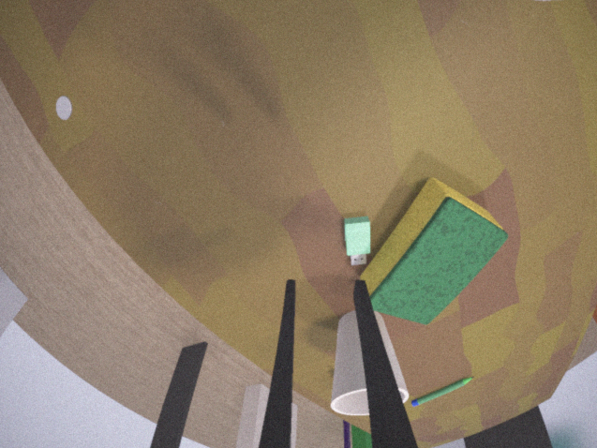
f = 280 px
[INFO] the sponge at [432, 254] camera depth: 0.176 m
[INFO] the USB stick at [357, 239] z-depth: 0.206 m
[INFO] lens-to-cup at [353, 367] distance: 0.204 m
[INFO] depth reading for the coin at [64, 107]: 0.159 m
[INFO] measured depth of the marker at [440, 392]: 0.364 m
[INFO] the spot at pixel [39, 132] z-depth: 0.171 m
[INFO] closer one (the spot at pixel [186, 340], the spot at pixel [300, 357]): the spot at pixel [300, 357]
